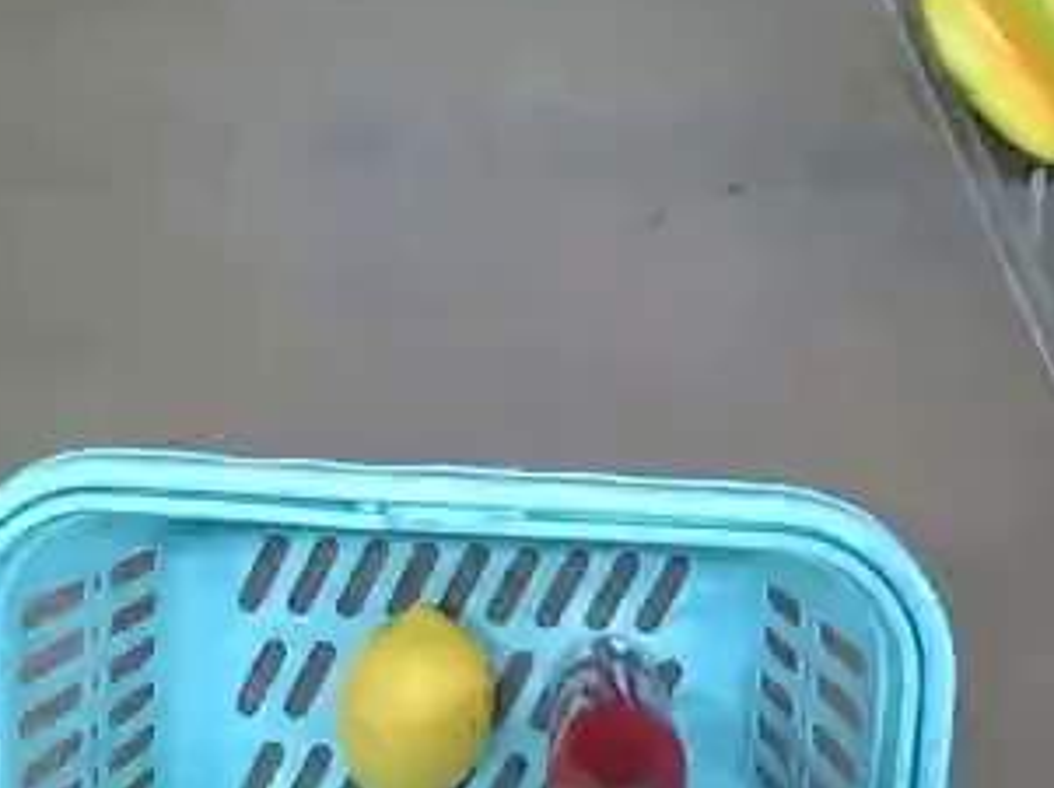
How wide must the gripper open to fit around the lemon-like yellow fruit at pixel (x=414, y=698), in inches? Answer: Close to 2.8 inches.
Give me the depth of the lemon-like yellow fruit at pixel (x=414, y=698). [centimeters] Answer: It's 54.7 centimeters away.
